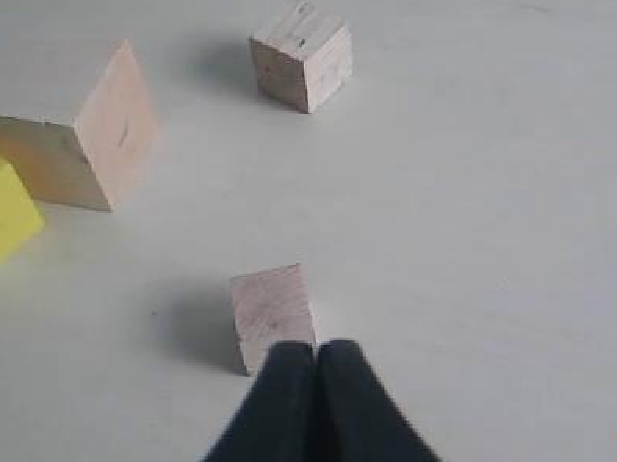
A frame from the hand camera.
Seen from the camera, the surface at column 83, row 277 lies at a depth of 46.8 cm.
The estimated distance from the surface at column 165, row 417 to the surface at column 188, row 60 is 28.3 cm.
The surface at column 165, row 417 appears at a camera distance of 41.0 cm.
